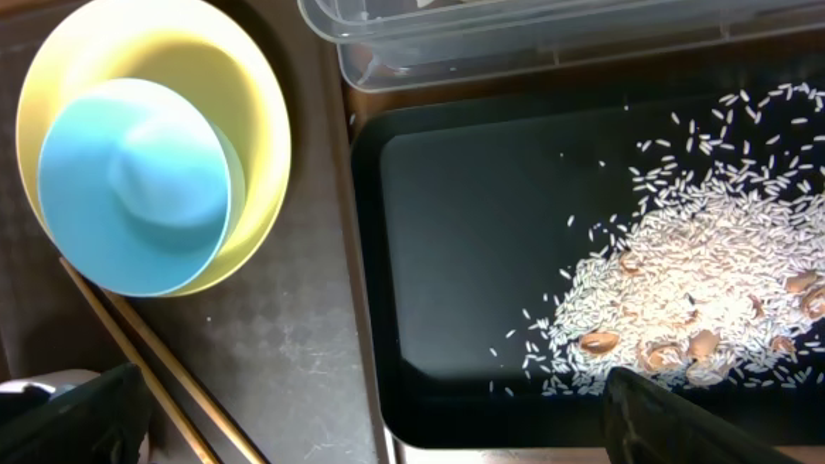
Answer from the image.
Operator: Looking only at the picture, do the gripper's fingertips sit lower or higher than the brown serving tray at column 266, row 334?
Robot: Lower.
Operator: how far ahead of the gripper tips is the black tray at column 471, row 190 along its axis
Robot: About 0.186 m.
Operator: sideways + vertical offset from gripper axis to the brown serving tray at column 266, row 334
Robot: 0.068 m to the left; 0.113 m down.
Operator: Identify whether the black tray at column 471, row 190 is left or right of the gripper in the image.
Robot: Right.
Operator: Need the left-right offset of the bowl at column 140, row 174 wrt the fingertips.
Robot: 0.150 m to the left.
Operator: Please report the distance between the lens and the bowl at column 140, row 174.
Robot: About 0.299 m.
